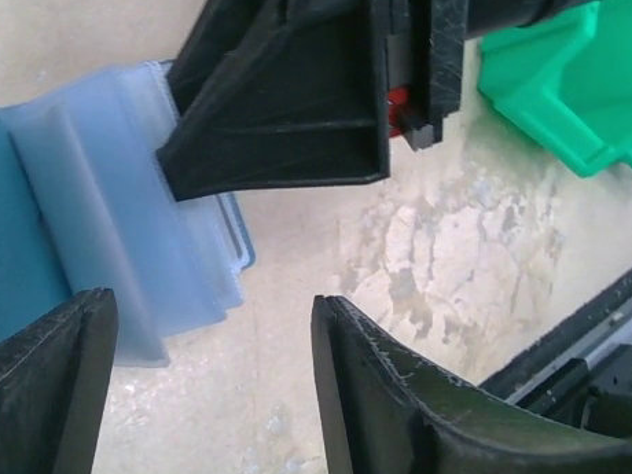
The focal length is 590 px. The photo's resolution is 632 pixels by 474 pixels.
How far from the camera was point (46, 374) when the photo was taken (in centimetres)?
9.3

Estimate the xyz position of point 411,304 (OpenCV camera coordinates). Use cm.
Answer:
(5.7, 4.1, 37.7)

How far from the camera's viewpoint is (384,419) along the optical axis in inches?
3.31

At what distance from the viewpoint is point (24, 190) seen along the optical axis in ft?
0.655

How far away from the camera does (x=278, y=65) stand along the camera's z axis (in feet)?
0.557

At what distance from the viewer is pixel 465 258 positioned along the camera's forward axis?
41.5 cm

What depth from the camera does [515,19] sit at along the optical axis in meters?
0.185

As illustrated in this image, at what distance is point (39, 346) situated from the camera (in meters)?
0.096

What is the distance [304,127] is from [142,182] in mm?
57

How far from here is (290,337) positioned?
311 millimetres

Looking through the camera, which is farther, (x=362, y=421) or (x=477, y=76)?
(x=477, y=76)

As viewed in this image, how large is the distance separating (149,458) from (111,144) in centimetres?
14.4

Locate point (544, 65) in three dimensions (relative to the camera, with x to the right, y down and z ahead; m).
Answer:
(0.143, -0.109, 0.387)

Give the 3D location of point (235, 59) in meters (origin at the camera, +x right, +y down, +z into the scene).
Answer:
(-0.024, -0.052, 0.171)

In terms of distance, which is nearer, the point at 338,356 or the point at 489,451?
the point at 489,451

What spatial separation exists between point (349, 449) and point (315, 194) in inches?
8.96

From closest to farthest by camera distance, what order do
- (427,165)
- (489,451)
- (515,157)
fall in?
(489,451) → (427,165) → (515,157)

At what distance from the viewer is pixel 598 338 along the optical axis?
53.5 cm

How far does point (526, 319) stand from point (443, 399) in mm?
406

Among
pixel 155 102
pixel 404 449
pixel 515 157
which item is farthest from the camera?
pixel 515 157

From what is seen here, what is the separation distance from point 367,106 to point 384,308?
0.198 m

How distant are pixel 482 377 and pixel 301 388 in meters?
0.164

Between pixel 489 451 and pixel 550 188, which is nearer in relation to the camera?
pixel 489 451
